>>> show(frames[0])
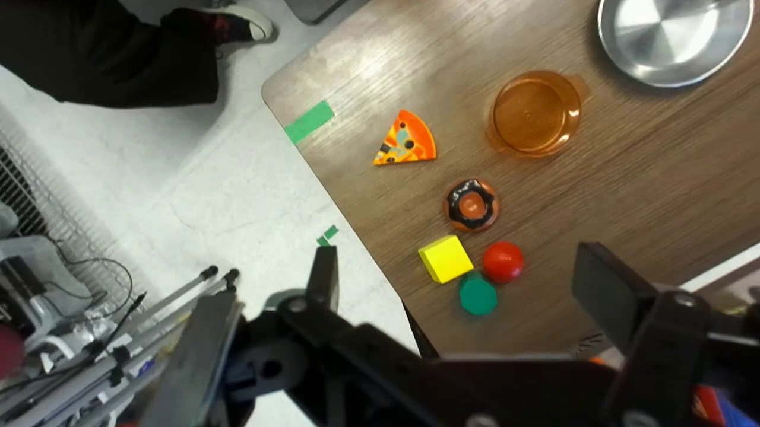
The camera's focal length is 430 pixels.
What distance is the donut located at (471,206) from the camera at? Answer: It's 18.2 inches away.
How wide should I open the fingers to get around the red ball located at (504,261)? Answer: Best guess: 1.7 inches.
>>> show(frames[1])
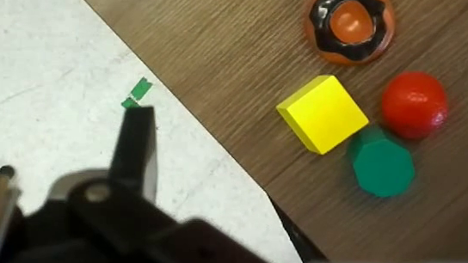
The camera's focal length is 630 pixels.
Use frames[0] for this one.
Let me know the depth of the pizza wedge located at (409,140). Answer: 18.7 inches, roughly.
